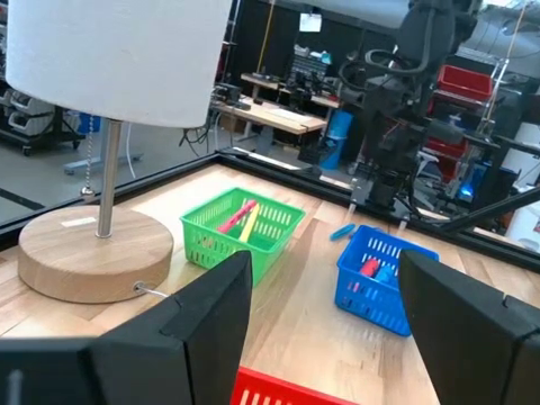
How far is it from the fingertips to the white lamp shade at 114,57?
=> 0.242 m away.
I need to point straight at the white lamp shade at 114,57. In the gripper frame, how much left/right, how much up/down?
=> The gripper should go 0.142 m to the left and 0.067 m up.
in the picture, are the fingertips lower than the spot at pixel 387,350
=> No.
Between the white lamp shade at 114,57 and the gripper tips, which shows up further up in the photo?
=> The white lamp shade at 114,57 is further up in the photo.
